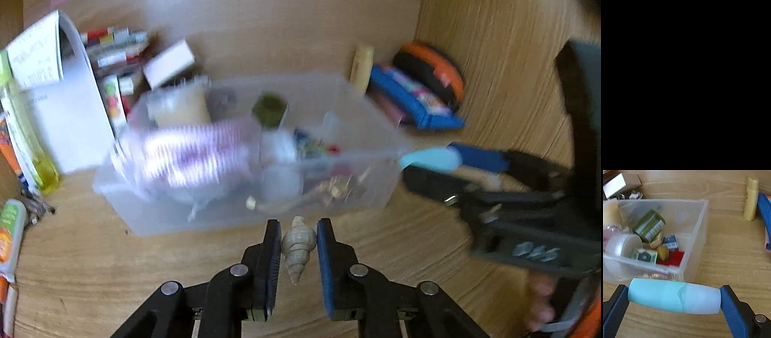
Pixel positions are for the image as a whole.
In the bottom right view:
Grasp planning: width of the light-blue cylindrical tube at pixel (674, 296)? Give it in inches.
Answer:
About 0.9 inches.
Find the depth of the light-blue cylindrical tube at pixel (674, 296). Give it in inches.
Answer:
About 4.2 inches.
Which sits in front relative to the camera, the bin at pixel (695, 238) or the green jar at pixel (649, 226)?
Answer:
The bin.
